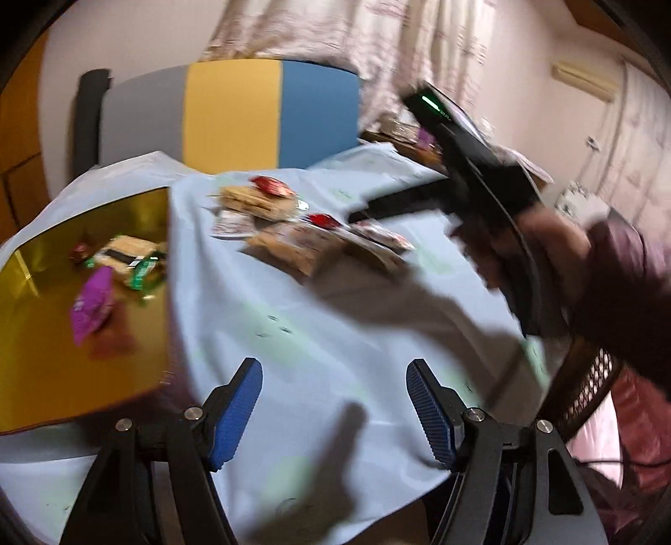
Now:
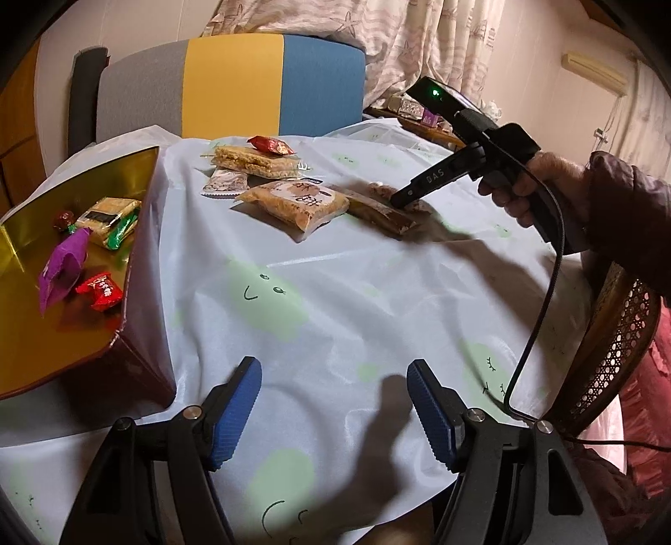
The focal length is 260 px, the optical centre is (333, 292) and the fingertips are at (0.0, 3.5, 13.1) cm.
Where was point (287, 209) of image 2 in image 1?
[290, 254]
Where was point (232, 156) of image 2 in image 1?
[237, 198]
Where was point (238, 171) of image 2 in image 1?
[243, 213]
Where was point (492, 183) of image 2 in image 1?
[467, 227]
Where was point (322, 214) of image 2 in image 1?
[321, 258]
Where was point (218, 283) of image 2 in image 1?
[233, 322]
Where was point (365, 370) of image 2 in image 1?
[357, 394]
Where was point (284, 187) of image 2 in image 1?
[287, 231]
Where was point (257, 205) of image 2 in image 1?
[263, 249]
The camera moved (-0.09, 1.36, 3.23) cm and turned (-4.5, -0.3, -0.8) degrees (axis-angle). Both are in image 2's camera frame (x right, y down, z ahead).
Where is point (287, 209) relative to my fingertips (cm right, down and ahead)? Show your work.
Same point in image 1: (290, 254)
Lens distortion: too large to triangulate
Depth by eye ≈ 20.1 cm
Right of the camera ≈ -3.8 cm
Down from the camera ≈ -6.8 cm
From the fingertips = (right, down, depth) - fingertips = (-3.8, -6.8, 20.1) - (0.0, 3.5, 13.1) = (-3.8, -10.3, 7.0) cm
Between the fingers? no
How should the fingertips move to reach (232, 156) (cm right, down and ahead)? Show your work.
Same point in image 1: (237, 198)
Lens distortion: too large to triangulate
Depth by eye ≈ 24.6 cm
Right of the camera ≈ -11.4 cm
Down from the camera ≈ -15.2 cm
From the fingertips = (right, down, depth) - fingertips = (-11.4, -15.2, 24.6) - (0.0, 3.5, 13.1) = (-11.4, -18.7, 11.5) cm
Between the fingers? no
